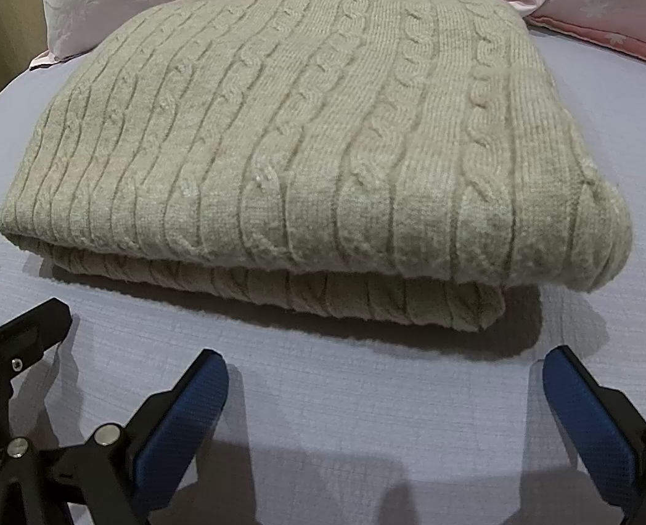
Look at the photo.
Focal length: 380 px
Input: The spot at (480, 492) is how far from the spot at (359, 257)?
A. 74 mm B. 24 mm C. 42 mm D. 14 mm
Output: A. 74 mm
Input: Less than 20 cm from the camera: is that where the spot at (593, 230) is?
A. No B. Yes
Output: B. Yes
